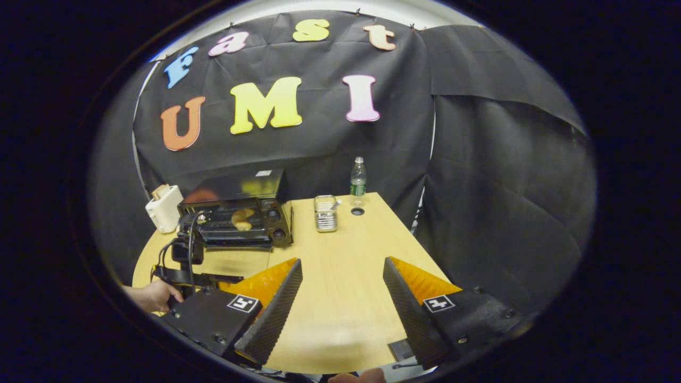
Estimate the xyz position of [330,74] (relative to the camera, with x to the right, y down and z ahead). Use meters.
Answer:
(-0.051, -0.665, 0.623)

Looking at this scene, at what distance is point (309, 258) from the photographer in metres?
0.48

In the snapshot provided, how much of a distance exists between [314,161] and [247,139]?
14.18 inches

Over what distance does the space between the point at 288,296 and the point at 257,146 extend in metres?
0.79

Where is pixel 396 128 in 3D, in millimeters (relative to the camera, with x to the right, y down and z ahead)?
(283, -393, 781)

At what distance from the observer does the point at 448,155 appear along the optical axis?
729 mm

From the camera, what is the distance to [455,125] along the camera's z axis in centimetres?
63.8

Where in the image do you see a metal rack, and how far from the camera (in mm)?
(324,214), 596 mm

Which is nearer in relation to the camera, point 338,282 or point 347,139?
point 338,282

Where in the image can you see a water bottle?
[358, 181]

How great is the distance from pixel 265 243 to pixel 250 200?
0.18m

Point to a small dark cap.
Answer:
[357,211]

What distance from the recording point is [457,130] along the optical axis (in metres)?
0.63

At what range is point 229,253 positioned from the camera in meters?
0.46

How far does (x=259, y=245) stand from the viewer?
1.584ft

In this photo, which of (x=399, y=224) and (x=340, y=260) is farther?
(x=399, y=224)

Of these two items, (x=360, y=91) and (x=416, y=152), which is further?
(x=416, y=152)

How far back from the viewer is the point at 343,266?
446 mm

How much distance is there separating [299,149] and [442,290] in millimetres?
791

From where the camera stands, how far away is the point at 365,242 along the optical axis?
538mm
